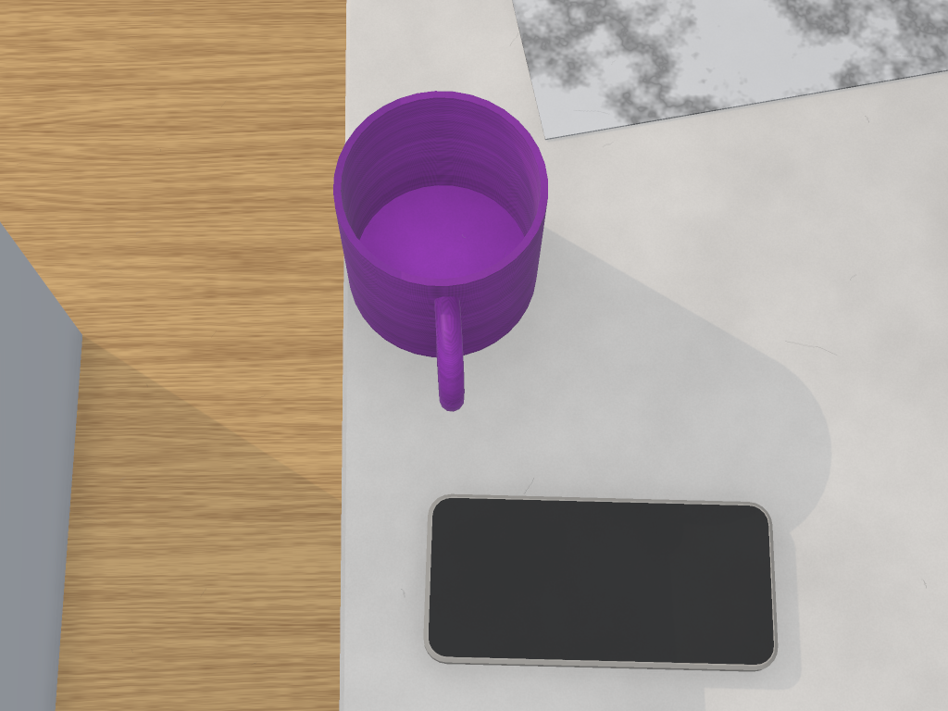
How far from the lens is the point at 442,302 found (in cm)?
54.7

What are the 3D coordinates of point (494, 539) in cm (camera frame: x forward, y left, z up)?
(58.3, -0.8, -7.5)

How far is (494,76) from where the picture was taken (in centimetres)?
66.2

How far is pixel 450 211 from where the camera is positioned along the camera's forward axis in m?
0.635

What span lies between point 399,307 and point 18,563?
0.891 meters

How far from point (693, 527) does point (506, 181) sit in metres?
0.165

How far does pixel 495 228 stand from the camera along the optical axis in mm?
633

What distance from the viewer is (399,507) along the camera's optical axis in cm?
59.5

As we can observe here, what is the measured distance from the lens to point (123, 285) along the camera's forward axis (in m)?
1.607

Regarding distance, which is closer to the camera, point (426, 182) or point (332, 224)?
point (426, 182)

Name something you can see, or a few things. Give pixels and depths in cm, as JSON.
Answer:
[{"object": "phone", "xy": [600, 583], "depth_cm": 57.8}]

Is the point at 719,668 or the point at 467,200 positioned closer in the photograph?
the point at 719,668

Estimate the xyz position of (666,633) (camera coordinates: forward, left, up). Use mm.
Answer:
(571, -77, -111)

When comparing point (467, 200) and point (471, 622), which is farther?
point (467, 200)

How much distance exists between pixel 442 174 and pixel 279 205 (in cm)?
103.9

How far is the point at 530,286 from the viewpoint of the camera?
60.2 cm

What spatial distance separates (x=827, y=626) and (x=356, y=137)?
273mm

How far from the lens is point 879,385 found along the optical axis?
61.5 centimetres
